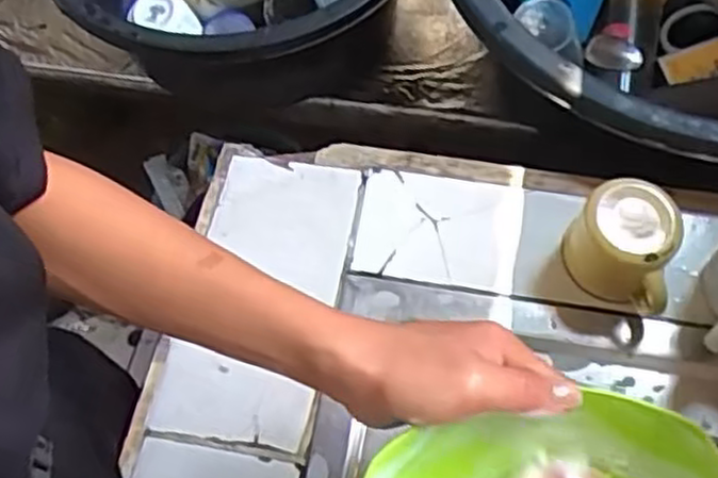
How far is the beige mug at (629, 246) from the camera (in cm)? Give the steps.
Opposite edges: (638, 179), (605, 301)
Real span: about 9.3 cm
Span in pixels = sqrt((638 - 605)^2 + (301 - 179)^2) = 126 px
Focal length: about 790 px
Distance = focal length * real span / span in pixels = 790 * 9.3 / 126 = 58.3 cm
